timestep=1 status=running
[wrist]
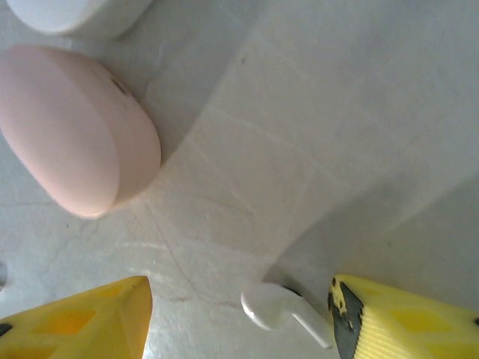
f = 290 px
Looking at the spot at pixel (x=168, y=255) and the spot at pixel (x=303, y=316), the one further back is the spot at pixel (x=168, y=255).
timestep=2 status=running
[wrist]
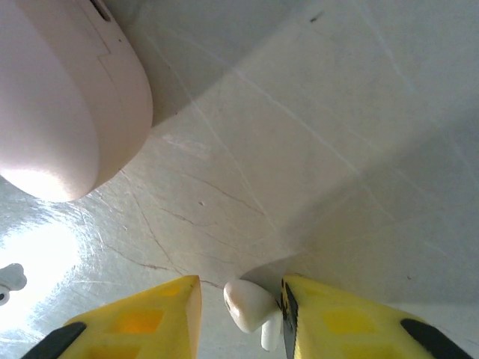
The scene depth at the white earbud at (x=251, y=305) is 9.1 centimetres.
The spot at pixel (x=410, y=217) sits 6.6 centimetres from the camera.
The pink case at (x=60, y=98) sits 4.8 centimetres from the camera.
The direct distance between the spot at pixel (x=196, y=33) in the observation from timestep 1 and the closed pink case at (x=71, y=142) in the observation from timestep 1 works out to 4.9 centimetres.
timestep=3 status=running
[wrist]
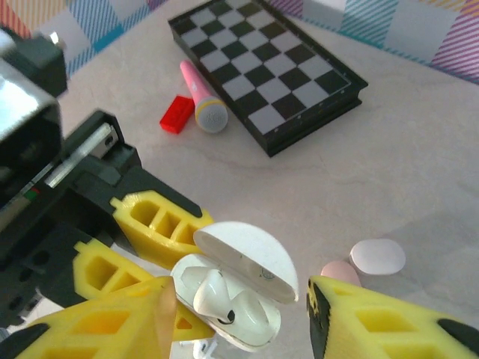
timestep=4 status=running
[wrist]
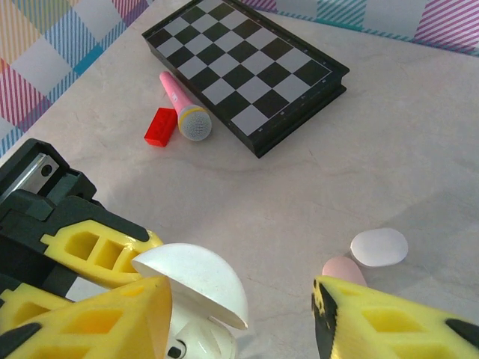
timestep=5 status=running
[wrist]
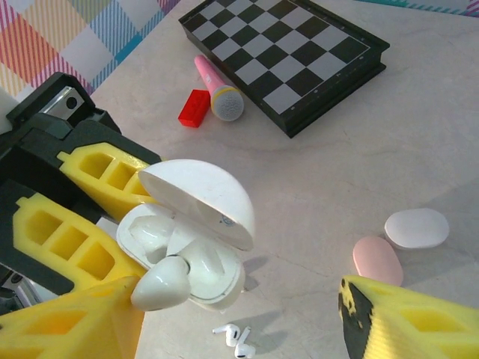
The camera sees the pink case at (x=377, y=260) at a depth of 30.2 centimetres.
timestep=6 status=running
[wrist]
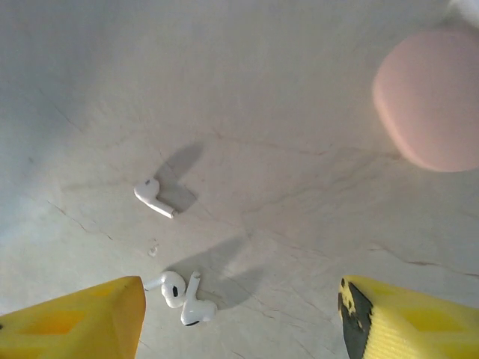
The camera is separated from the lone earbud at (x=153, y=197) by 19.4 centimetres.
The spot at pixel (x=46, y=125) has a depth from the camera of 23.3 centimetres.
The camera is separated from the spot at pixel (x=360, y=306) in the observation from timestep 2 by 6.9 centimetres.
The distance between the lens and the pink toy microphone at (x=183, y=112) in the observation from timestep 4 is 44.2 centimetres.
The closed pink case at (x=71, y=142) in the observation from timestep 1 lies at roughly 8.5 centimetres from the camera.
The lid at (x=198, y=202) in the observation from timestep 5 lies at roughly 9.2 centimetres from the camera.
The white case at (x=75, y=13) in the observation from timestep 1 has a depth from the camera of 7.5 centimetres.
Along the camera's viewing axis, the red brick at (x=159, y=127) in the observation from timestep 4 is 47.5 centimetres out.
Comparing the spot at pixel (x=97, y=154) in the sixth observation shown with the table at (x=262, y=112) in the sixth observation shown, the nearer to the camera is the table at (x=262, y=112) in the sixth observation shown.
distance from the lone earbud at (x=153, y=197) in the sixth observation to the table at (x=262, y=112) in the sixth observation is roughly 8.9 centimetres
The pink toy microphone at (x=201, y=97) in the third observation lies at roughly 47.0 centimetres from the camera.
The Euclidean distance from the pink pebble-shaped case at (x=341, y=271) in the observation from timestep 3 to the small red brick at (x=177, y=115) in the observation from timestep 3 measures 33.5 centimetres.
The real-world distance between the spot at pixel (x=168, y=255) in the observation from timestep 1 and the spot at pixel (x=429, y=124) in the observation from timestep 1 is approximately 9.7 centimetres.
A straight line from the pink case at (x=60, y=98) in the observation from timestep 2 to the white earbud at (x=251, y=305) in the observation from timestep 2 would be 7.5 centimetres long.
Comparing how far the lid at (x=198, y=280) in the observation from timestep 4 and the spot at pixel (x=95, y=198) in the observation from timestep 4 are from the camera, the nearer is the lid at (x=198, y=280) in the observation from timestep 4.
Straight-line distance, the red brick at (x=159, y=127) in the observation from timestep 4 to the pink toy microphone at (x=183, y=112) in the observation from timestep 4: 5.9 centimetres.
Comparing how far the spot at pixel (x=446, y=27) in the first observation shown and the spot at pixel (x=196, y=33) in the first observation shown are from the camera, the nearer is the spot at pixel (x=446, y=27) in the first observation shown.
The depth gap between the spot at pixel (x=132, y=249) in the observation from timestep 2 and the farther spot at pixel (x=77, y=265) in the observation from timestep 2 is 2.0 centimetres.
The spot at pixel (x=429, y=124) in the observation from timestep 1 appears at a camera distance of 7.0 centimetres.
